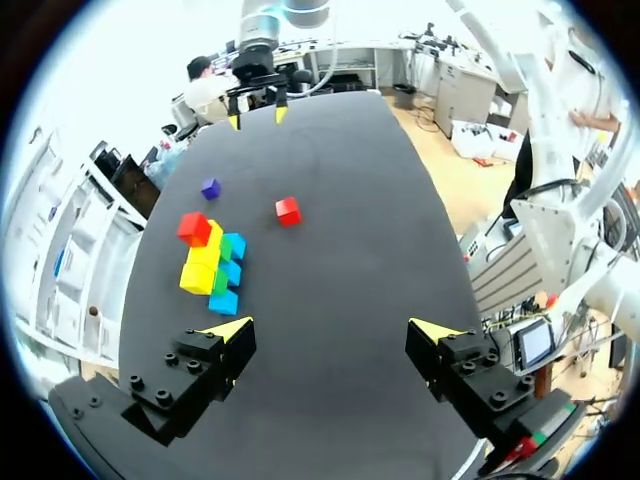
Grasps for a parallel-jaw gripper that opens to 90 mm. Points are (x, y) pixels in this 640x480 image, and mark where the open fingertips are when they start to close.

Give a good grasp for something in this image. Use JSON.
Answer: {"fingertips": [[202, 195], [224, 191]]}

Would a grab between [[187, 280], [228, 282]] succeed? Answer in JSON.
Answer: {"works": true}

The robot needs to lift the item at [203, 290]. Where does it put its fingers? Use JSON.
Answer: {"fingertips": [[182, 270], [220, 219]]}

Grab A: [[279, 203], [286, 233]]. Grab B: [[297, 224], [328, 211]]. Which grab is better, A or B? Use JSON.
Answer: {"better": "A", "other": "finger_hits_object"}

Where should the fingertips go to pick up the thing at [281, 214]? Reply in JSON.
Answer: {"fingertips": [[274, 220], [305, 209]]}

